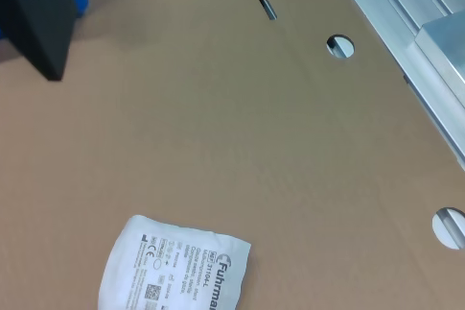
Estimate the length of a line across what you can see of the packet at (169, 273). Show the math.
Actual size ≈ 8.5 cm
Edge pixels: (107, 259), (239, 289)
Size in the image = √((239 - 107)² + (289 - 259)²) = 135 px
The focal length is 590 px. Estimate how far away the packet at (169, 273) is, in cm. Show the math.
Distance from the camera = focal length × actual size / size in the image = 590 × 8.5 / 135 = 37.1 cm
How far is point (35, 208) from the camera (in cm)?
40.5
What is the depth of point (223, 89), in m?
0.47
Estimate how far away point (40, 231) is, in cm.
39.8
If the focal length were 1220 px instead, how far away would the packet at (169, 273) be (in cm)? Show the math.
Distance from the camera = focal length × actual size / size in the image = 1220 × 8.5 / 135 = 76.8 cm
